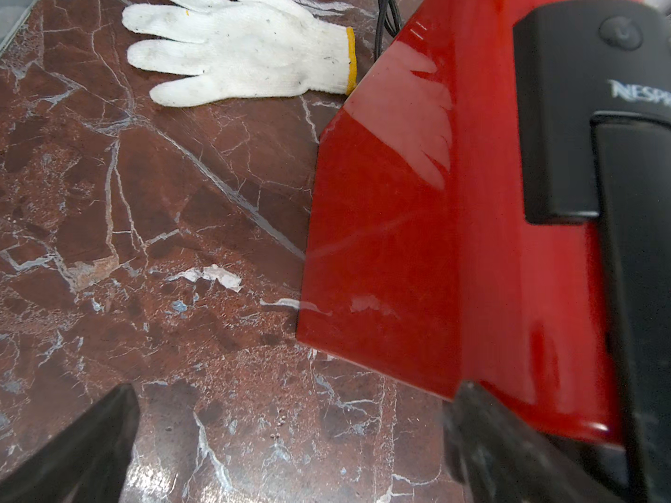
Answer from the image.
left or right to line up w/ the white glove at column 252, row 44? Tell me briefly. -> Left!
Give me the depth of the white glove at column 252, row 44. Tell me briefly. -> Depth: 29 cm.
